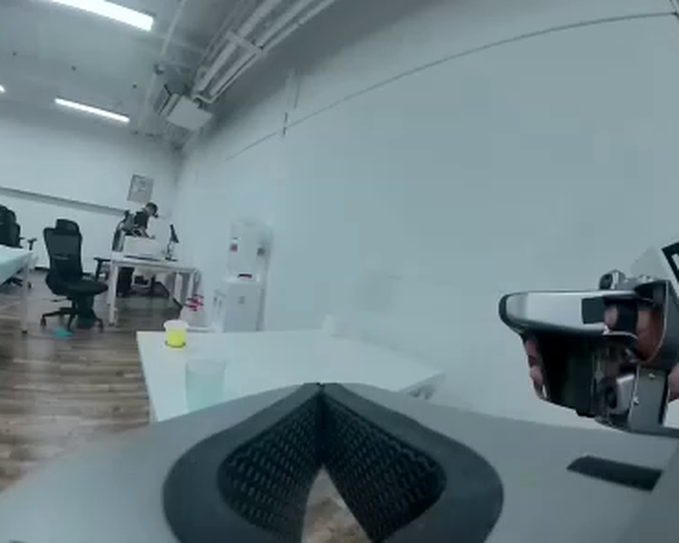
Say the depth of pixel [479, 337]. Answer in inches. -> 38.7 in
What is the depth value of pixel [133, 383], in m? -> 1.634 m
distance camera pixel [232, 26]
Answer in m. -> 1.919 m
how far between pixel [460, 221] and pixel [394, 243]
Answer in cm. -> 32.8 cm
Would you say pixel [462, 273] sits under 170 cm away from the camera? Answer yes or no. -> yes
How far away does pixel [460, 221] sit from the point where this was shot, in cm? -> 107.8 cm
